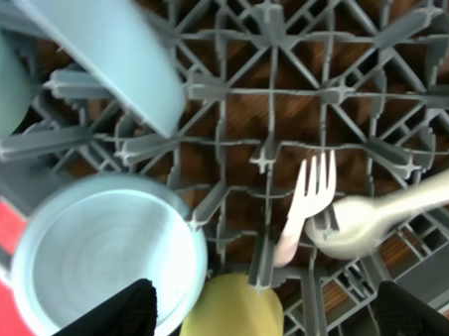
Query: do i go right to grab the yellow cup at x=233, y=319? (yes/no)
Result: No
Query: As seen by the hand camera, should the hand move up or down to line up on the yellow cup at x=233, y=319?
Result: Down
Query: The white spoon at x=417, y=202: left or right of the hand?
Result: Right
Query: Along the approach axis, how far is the yellow cup at x=233, y=319 ahead of the jaws?
Result: 8.6 centimetres
Query: How much more must the gripper move forward for its fingers to be level with the white spoon at x=417, y=202?
Result: 12.9 centimetres
